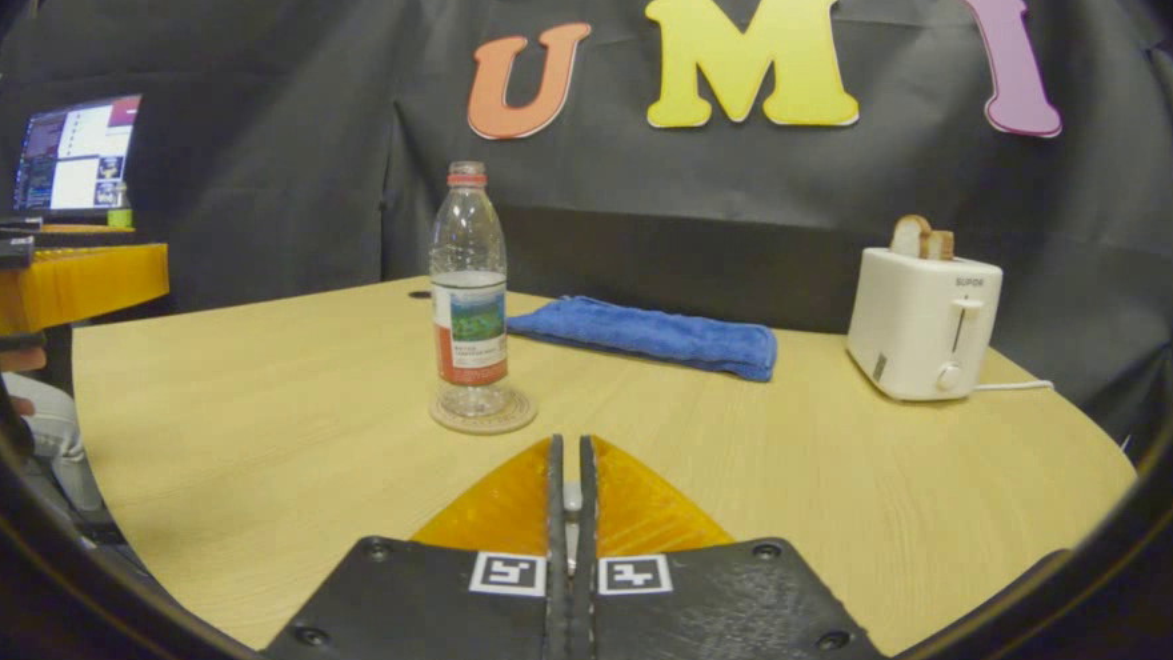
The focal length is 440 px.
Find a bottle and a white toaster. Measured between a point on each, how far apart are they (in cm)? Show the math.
Bottle: pixel (464, 264), depth ≈ 32.4 cm
White toaster: pixel (927, 298), depth ≈ 34.1 cm
Offset in the image plane ≈ 45.1 cm
Depth offset = 34.1 - 32.4 = 1.7 cm
Distance = √(offset in the image plane² + depth offset²) = √(45.1² + 1.7²) = 45.1 cm
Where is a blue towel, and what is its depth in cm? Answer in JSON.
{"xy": [725, 347], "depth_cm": 50.2}
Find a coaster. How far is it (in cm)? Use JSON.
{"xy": [512, 418], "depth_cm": 35.5}
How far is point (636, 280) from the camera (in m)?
0.853
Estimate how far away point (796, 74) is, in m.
0.595
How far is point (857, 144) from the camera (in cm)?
55.3
